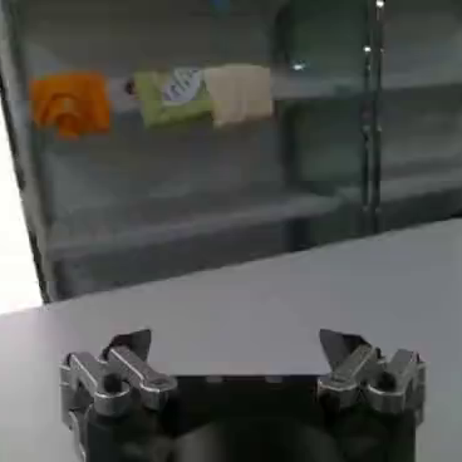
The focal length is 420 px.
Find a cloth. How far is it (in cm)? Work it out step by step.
Position in the image: (72, 108)
Opposite edges: (33, 108), (108, 102)
Size in the image = √((108 − 33)² + (108 − 102)²) = 75 px
Real size ≈ 18.1 cm
Distance from the camera = focal length × real size ÷ size in the image = 420 × 18.1 ÷ 75 = 101.4 cm
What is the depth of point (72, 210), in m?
1.433
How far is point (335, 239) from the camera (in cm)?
145.2
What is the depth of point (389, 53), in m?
1.713
